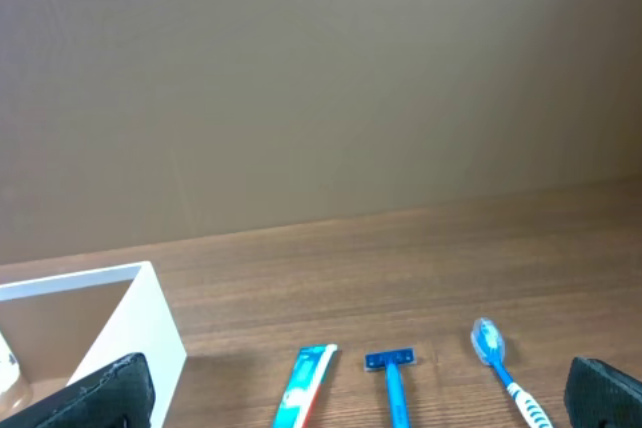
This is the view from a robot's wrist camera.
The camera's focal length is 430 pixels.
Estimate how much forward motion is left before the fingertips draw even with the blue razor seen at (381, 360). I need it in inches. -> It's 7.9 in.
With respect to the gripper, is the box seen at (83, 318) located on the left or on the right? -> Left, as far as I can tell.
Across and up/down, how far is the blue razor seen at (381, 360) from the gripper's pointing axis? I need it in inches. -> Aligning the claw with the blue razor seen at (381, 360) in the gripper frame takes 0.3 in to the right and 7.2 in down.
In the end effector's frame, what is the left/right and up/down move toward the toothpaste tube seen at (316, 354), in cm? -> In the gripper's own frame, pointing the fingers straight at the toothpaste tube seen at (316, 354) calls for a shift of 4.7 cm to the left and 18.3 cm down.
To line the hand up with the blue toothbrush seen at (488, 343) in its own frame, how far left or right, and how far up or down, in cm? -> Go 9.2 cm to the right and 16.1 cm down.
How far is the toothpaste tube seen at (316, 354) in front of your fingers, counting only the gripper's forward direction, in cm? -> About 21.0 cm, forward only.
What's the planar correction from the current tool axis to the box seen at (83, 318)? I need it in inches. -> Aligning the claw with the box seen at (83, 318) in the end effector's frame takes 9.6 in to the left and 6.1 in down.
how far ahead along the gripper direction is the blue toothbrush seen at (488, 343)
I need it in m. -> About 0.198 m, forward only.
